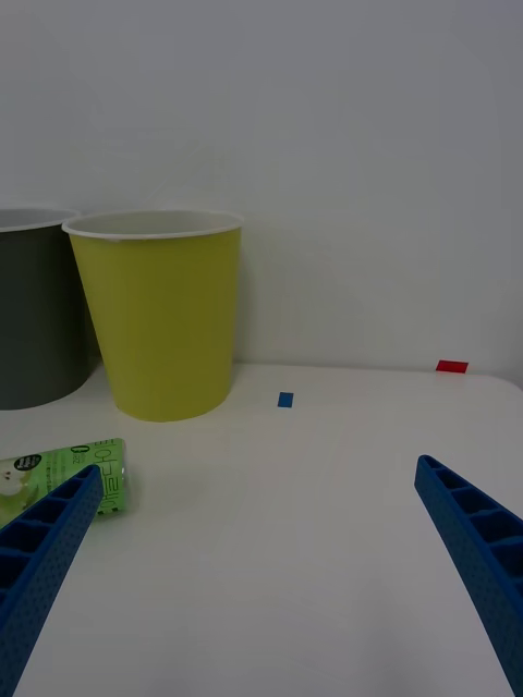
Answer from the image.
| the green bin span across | 17 centimetres |
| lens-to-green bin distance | 46 centimetres |
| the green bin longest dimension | 29 centimetres |
